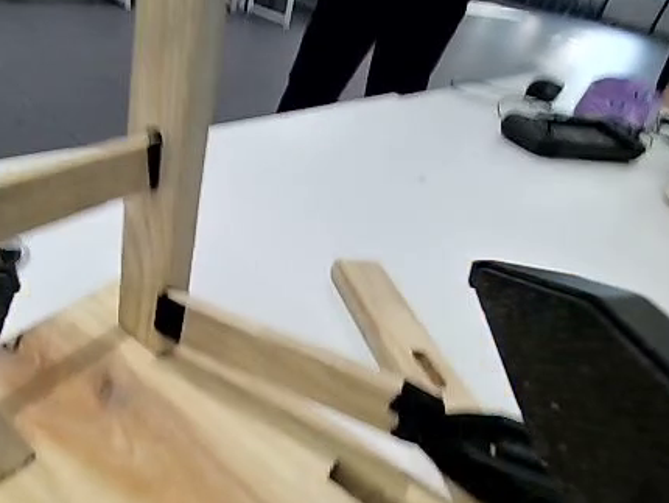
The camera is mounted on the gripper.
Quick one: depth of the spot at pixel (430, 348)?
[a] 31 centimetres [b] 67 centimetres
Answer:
a
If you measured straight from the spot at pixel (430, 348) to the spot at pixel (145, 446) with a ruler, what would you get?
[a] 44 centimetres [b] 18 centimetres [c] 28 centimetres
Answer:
b
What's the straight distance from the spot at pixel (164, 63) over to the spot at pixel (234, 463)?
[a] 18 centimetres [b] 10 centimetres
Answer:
a
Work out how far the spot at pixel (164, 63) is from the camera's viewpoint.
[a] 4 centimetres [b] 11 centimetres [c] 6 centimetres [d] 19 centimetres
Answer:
d
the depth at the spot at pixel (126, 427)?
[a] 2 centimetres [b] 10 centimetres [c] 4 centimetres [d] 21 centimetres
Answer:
d
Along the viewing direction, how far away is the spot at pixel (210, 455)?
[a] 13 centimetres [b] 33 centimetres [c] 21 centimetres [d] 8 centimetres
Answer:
c
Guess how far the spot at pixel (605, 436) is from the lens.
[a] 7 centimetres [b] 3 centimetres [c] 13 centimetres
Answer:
a
